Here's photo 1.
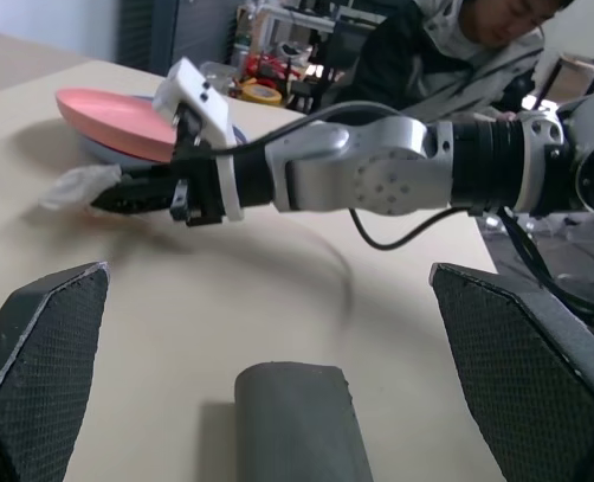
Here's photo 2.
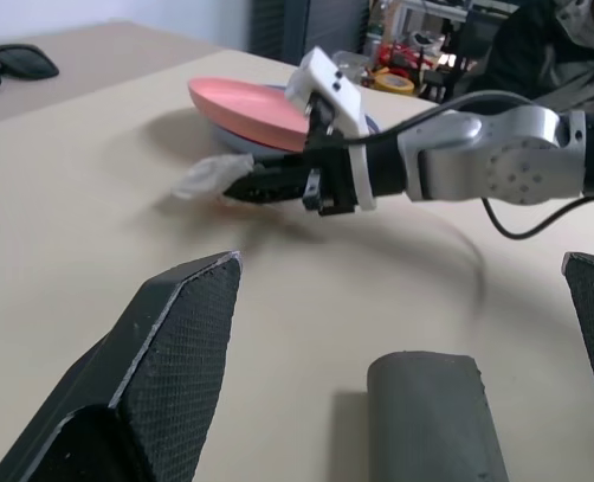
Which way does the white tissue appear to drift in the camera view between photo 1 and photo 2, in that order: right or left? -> right
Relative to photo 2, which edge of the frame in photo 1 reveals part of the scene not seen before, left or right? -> right
